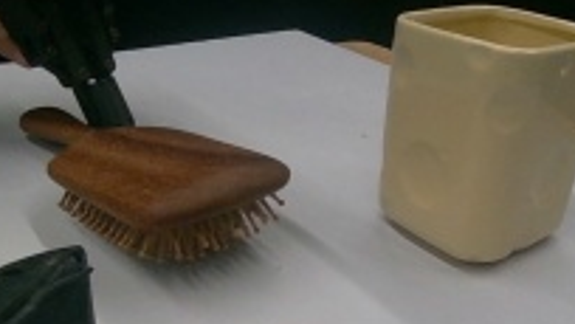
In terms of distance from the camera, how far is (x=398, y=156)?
30.8cm

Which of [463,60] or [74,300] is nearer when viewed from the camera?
[74,300]

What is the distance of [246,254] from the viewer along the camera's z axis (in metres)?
0.31

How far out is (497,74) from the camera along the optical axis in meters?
0.25

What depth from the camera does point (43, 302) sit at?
74 millimetres

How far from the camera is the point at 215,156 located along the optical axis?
29.1 cm

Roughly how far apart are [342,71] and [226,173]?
34.7cm

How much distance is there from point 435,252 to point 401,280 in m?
0.03

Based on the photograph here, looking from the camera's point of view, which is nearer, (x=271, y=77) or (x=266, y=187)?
(x=266, y=187)

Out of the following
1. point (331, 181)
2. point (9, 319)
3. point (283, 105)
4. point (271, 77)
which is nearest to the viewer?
point (9, 319)

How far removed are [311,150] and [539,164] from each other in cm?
18.1

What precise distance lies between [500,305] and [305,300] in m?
0.09

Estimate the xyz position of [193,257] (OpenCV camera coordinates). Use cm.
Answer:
(-4.2, 4.3, 27.7)

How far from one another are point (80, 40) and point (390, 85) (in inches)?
7.72

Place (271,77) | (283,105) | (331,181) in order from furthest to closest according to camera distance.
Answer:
1. (271,77)
2. (283,105)
3. (331,181)

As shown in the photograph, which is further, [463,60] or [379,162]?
[379,162]

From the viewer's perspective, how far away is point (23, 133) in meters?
0.44

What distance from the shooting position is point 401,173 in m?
0.31

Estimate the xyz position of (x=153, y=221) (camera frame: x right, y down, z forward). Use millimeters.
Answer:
(-54, 25, 254)

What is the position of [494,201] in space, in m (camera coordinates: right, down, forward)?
(0.095, 0.018, 0.275)

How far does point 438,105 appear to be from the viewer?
0.28 metres

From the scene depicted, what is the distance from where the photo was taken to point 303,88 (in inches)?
21.59
